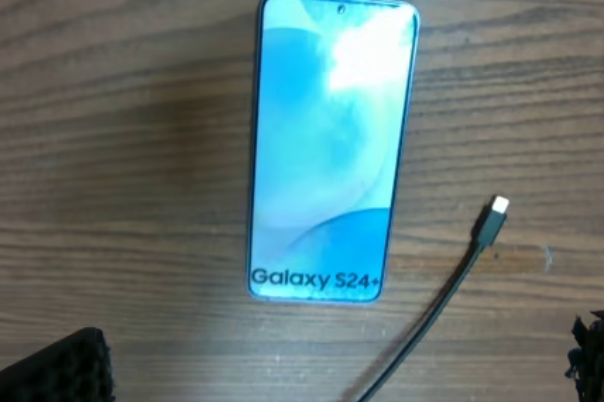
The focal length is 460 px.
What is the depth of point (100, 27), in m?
0.214
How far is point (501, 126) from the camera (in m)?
0.244
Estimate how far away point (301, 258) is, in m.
0.247
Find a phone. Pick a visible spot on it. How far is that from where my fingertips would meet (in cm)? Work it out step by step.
Where the fingertips would meet: at (326, 353), depth ≈ 9.5 cm
Phone: at (337, 41), depth ≈ 21.7 cm
Ahead = object depth − fingertip depth = 21.7 − 9.5 = 12.2 cm
Right of the fingertips ≈ 0.4 cm
Down from the fingertips ≈ -10.5 cm
Straight-line distance = √(ahead² + right² + down²) = √(12.2² + 0.4² + (-10.5)²) = 16.1 cm
